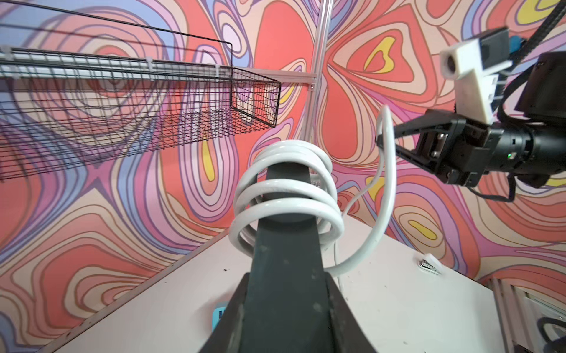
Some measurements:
The point at (197, 98) sits deeper in the scene than the point at (247, 211), by 36.8 cm.
The distance between the lens and the point at (99, 71) is 29.1 cm.
Of the point at (390, 331) and the point at (376, 45), the more remote from the camera is the point at (376, 45).
The distance between the lens and the point at (311, 214) is 9.8 cm.
The z-distance from the camera to the point at (130, 144) is 39.1 cm.
